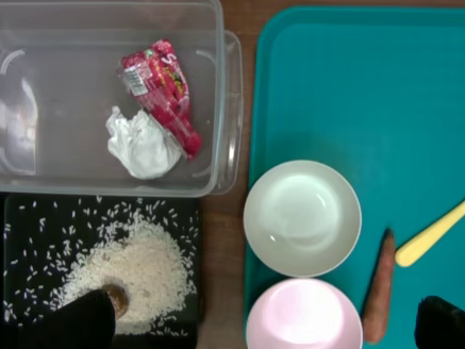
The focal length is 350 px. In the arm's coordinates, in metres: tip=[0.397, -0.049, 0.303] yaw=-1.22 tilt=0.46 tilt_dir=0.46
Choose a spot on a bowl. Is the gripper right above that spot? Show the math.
Bowl: at (301, 210)
Where the gripper would land: (278, 218)
Offset right in the image ≈ 0.026 m
Offset up in the image ≈ 0.010 m
Image right, in the arm's axes = (cos(yaw), sin(yaw)) = (cos(-1.22), sin(-1.22)) = (0.344, -0.939)
Image up, in the arm's axes = (-sin(yaw), cos(yaw)) = (0.939, 0.344)
Move = offset right × image right + offset up × image up = 0.026 × (0.344, -0.939) + 0.010 × (0.939, 0.344) = (0.018, -0.021) m
Target = tip + move = (0.397, -0.049) + (0.018, -0.021) = (0.415, -0.070) m
Length of the move = √(0.018² + (-0.021)²) = 0.028 m
Lined up (within 0.02 m)? 0.028 ≥ 0.02, so no
